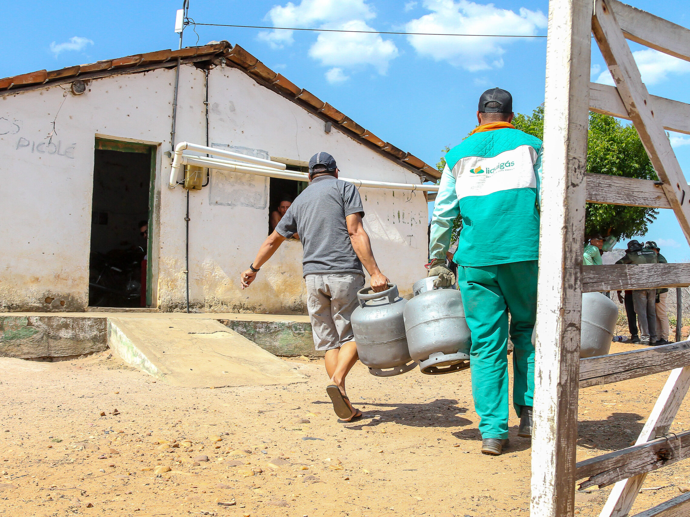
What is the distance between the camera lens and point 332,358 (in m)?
3.89

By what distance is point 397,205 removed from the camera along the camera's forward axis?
1011 centimetres

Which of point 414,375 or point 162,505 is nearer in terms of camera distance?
point 162,505

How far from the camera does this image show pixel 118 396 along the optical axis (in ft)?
13.8

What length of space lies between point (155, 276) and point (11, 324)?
205cm

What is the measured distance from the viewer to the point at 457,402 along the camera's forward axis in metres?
4.56

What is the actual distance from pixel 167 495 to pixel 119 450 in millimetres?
703

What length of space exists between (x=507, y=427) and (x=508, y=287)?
733 millimetres

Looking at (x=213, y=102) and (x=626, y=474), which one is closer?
(x=626, y=474)

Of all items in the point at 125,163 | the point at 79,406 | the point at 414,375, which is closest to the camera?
the point at 79,406

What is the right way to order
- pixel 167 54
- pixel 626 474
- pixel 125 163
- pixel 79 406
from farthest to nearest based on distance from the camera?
pixel 125 163
pixel 167 54
pixel 79 406
pixel 626 474

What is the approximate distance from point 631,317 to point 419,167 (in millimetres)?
4448

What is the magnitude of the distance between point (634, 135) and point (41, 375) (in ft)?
50.2

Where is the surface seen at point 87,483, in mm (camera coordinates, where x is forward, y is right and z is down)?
(2470, -1101, 961)

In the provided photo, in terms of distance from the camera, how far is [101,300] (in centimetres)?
993

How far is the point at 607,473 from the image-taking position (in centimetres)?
157

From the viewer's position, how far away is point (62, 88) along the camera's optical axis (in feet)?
23.6

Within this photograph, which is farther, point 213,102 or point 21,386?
point 213,102

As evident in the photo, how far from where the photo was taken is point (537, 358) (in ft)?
4.97

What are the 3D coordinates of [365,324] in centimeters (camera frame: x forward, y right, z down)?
(344, 12, 39)

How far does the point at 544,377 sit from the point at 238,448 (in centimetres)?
203

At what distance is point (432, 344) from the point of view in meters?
3.10

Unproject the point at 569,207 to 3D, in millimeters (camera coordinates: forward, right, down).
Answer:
(1470, 572, -130)
